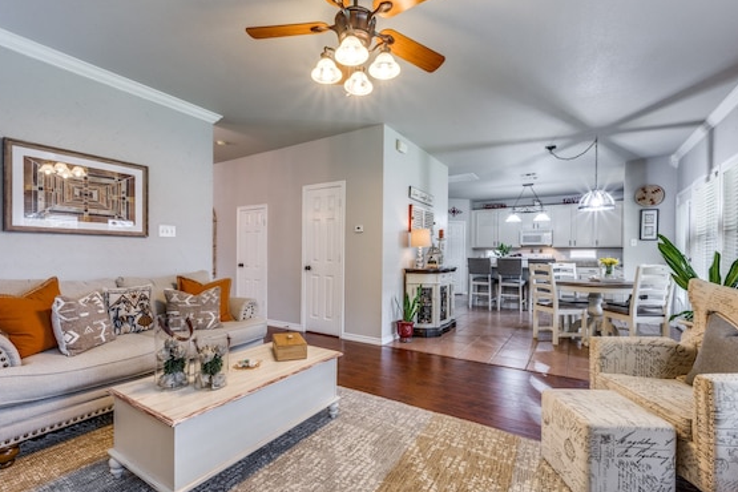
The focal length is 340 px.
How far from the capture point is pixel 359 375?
2.98 meters

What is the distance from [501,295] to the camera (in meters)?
6.78

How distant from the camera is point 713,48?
2553mm

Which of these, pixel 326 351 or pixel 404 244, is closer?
pixel 326 351

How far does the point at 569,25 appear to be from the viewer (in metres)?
2.30

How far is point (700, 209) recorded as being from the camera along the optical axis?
4.34m

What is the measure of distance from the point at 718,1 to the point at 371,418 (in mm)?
3261

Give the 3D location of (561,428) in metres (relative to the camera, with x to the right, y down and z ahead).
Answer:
(0.90, 0.86, 1.60)

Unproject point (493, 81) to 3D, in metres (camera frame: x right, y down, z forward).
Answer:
(1.08, -1.42, 3.04)

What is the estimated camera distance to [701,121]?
12.9 feet

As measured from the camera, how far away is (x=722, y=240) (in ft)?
12.1

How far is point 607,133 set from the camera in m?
4.32

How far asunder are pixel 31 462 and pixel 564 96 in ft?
15.3

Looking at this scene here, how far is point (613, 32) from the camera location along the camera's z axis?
2.37 m

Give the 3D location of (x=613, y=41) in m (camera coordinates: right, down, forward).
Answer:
(1.71, -1.43, 2.47)

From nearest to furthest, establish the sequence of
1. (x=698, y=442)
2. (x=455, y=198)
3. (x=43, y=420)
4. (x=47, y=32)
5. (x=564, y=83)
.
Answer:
(x=698, y=442) → (x=43, y=420) → (x=47, y=32) → (x=564, y=83) → (x=455, y=198)

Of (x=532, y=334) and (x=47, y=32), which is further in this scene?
(x=532, y=334)

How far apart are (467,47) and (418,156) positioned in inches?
94.4

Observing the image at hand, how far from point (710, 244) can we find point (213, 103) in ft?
19.0

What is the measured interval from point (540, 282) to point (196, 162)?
4.29 meters

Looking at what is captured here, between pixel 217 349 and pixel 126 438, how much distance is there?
540 millimetres

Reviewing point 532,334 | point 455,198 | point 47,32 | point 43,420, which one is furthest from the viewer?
point 455,198

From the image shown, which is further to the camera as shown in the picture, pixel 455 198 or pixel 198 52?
pixel 455 198
